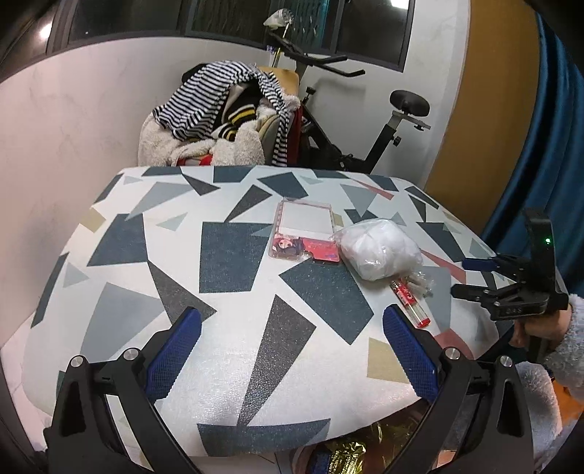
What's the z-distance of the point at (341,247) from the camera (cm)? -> 32.0 centimeters.
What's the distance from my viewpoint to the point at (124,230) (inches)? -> 11.9 inches.
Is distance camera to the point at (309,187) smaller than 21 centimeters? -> Nope.
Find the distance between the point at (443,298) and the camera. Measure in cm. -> 29.0 centimeters.
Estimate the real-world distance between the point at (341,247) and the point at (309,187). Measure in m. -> 0.243 meters.
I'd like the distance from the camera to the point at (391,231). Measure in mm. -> 299 millimeters.
